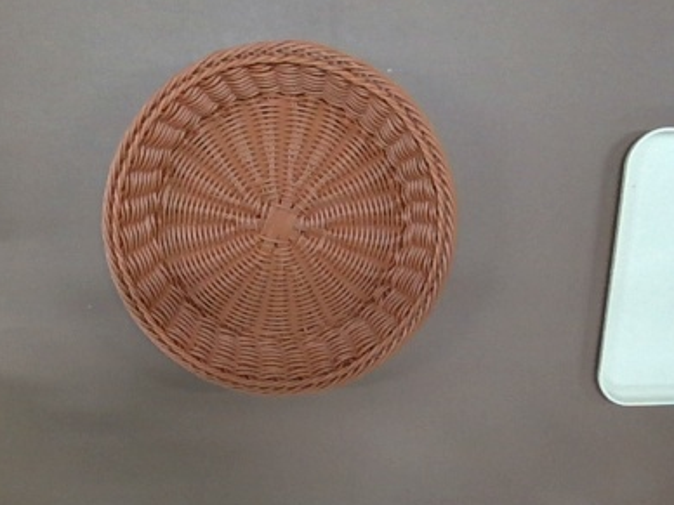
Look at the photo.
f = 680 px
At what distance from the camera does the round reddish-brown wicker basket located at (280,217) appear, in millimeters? around 595 millimeters
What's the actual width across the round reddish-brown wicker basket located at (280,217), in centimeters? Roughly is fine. around 29 centimeters
